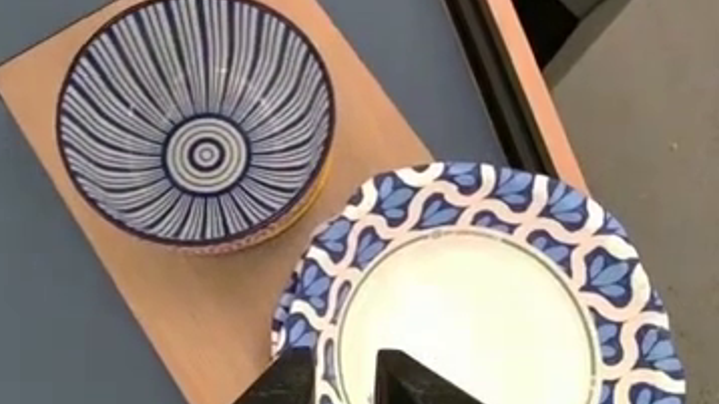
Operator: Give the depth of the spot at pixel (73, 300) relative to the camera.
A: 63.2 centimetres
B: 40.4 centimetres
Robot: B
Operator: Give the depth of the white bowl located at (468, 352) relative to the camera.
A: 23.3 centimetres
B: 83.2 centimetres
C: 35.6 centimetres
D: 54.5 centimetres
Robot: C
Operator: Give the depth of the spot at pixel (394, 278) relative to the camera.
A: 55.1 centimetres
B: 21.4 centimetres
C: 34.3 centimetres
Robot: C
Operator: Give the depth of the spot at pixel (113, 139) relative to the camera.
A: 30.0 centimetres
B: 19.2 centimetres
Robot: A
Operator: Give the depth of the spot at pixel (607, 89) relative to the camera.
A: 33.2 centimetres
B: 70.1 centimetres
C: 312.9 centimetres
D: 148.1 centimetres
Robot: D
Operator: Give the depth of the spot at pixel (75, 97) relative to the camera.
A: 104.9 centimetres
B: 27.9 centimetres
C: 203.4 centimetres
D: 54.1 centimetres
Robot: B
Operator: Which is the closer of the two, the spot at pixel (37, 378) or the spot at pixel (111, 181)?
A: the spot at pixel (111, 181)
B: the spot at pixel (37, 378)
Robot: A
